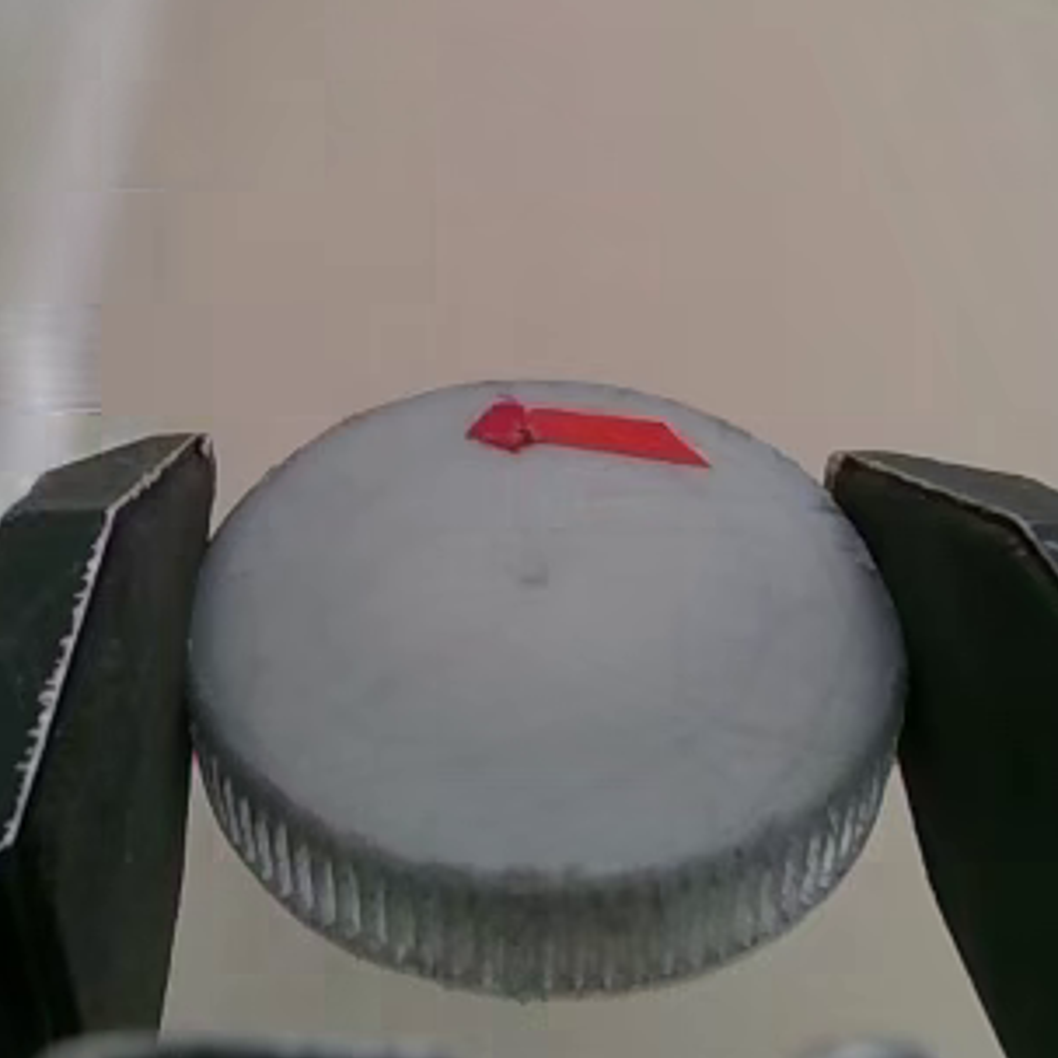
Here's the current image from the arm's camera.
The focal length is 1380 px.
[INFO] the lid width (real): 0.043 m
[INFO] distance from camera to the lid: 0.080 m
